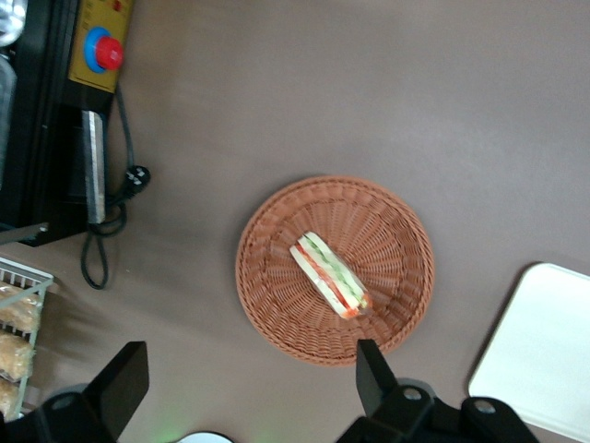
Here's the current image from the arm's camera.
Where along the depth axis is the spot at pixel column 258, row 129, counting from the camera?
Answer: 55.1 cm, roughly.
What is the distance between the camera and the spot at pixel column 67, row 29?
Answer: It's 42.9 cm away.
Depth of the spot at pixel column 536, row 294 from the viewer?
Answer: The camera is 56.4 cm from the spot at pixel column 536, row 294.
Find the distance between the spot at pixel column 133, row 262 and the camera.
Answer: Roughly 61.0 cm.
At what distance from the camera does the spot at pixel column 134, row 116 appear?
Answer: About 56.2 cm.
i need the depth for the spot at pixel column 316, row 392
Answer: Around 63.0 cm.
How far back from the lens is the spot at pixel column 185, row 320?
Answer: That's 62.2 cm.
If I drew a straight line from the spot at pixel column 316, row 392 to the spot at pixel column 133, row 262, how long would it be?
Answer: Estimated: 39.2 cm.
